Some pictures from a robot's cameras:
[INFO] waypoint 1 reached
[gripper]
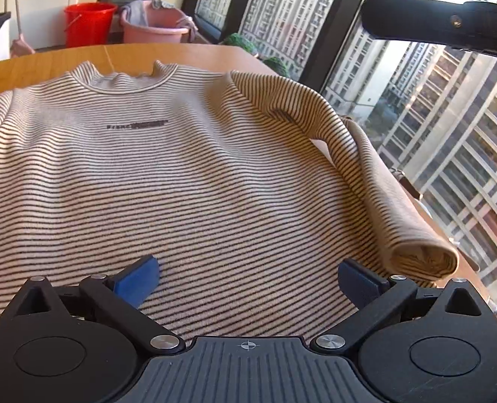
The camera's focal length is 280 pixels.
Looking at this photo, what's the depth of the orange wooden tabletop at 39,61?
0.265m.
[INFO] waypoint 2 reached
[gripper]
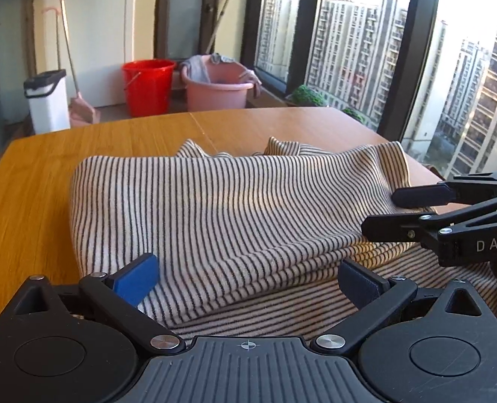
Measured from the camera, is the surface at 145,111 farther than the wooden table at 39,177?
Yes.
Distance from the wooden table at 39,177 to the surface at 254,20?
1.940m.
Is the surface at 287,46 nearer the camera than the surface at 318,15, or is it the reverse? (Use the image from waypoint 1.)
The surface at 318,15.
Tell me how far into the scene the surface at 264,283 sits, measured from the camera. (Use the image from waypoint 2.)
0.151m.
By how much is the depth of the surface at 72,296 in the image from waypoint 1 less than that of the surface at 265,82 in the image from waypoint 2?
1.603m.
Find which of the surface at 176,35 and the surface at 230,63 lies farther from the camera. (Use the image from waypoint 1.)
The surface at 176,35.
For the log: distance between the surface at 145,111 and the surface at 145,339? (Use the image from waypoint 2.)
1.727m.
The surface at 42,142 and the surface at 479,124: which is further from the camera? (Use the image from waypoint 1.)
The surface at 479,124.
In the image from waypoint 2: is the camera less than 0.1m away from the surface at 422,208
No.
